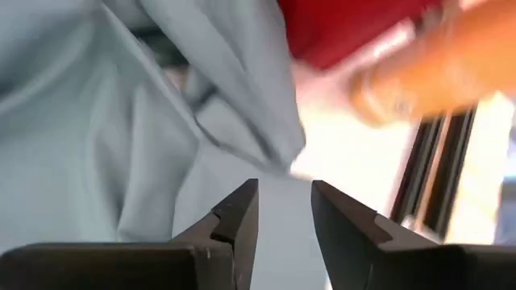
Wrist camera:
[INFO] L/R of the grey-green garment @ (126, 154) w.r.t. gripper: Left
[INFO] gripper advance to level with the grey-green garment: 99 mm
